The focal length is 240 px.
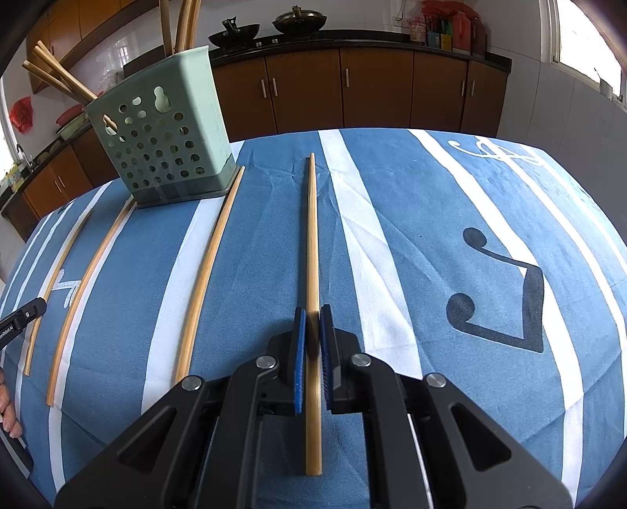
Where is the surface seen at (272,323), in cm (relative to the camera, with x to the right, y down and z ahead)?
(-2.2, 3.8, 12.8)

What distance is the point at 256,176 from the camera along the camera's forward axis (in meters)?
0.23

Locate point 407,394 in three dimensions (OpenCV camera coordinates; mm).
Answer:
(32, 47, 67)

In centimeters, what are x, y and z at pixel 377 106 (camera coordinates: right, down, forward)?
(35.2, -81.1, 111.9)

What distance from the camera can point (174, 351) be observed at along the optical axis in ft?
0.39

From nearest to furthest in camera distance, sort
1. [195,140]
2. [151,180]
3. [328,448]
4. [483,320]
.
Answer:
[328,448]
[483,320]
[195,140]
[151,180]

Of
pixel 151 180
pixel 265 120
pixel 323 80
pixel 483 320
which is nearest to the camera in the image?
pixel 483 320

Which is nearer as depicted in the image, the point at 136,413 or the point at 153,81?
the point at 136,413

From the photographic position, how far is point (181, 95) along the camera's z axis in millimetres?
134

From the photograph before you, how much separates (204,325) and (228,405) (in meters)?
0.08

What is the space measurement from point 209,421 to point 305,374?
0.06m

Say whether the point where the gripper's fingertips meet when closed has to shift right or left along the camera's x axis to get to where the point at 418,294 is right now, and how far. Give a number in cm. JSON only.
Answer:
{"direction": "right", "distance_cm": 6.0}

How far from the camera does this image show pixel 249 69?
0.92 metres

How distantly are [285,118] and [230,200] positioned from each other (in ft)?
3.86

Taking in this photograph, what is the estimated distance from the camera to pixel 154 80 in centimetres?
11.8

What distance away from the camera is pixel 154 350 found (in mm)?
118

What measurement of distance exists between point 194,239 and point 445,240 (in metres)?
0.19

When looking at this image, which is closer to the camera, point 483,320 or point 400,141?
point 483,320

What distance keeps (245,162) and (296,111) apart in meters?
1.09

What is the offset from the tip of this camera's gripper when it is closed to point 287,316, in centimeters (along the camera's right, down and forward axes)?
(-1.6, -0.2, 0.1)

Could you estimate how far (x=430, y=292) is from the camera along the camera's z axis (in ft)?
0.43

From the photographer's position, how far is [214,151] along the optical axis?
187mm

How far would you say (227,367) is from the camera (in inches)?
4.42

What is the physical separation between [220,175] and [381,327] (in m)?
0.18

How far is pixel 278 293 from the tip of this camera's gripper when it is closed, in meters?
0.03

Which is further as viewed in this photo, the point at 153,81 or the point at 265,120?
the point at 265,120

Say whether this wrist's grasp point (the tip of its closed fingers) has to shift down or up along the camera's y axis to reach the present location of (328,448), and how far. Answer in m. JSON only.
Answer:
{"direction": "down", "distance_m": 0.051}
